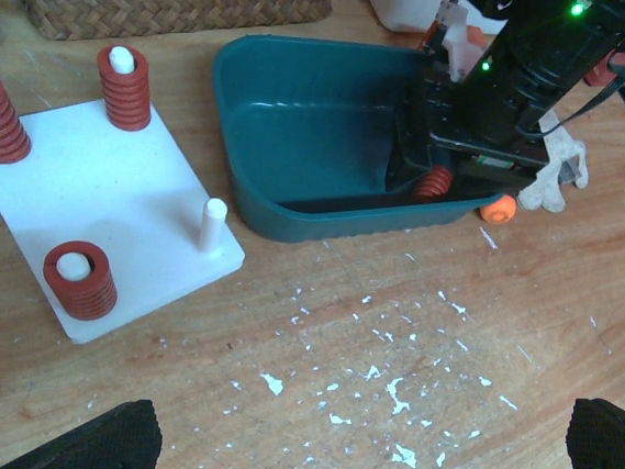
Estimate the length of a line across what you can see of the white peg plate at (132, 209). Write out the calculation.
Physical size ≈ 12.0 cm
Opposite edges: (19, 247), (188, 165)
Apparent size = √((188 − 19)² + (247 − 165)²) = 188 px
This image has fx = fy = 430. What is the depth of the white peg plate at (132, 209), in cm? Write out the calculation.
Distance from the camera = focal length × physical size ÷ apparent size = 430 × 12.0 ÷ 188 = 27.4 cm
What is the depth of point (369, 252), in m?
0.371
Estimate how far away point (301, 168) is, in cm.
37.3
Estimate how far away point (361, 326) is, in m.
0.342
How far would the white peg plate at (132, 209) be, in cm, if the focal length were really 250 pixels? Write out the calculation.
Distance from the camera = focal length × physical size ÷ apparent size = 250 × 12.0 ÷ 188 = 16.0 cm
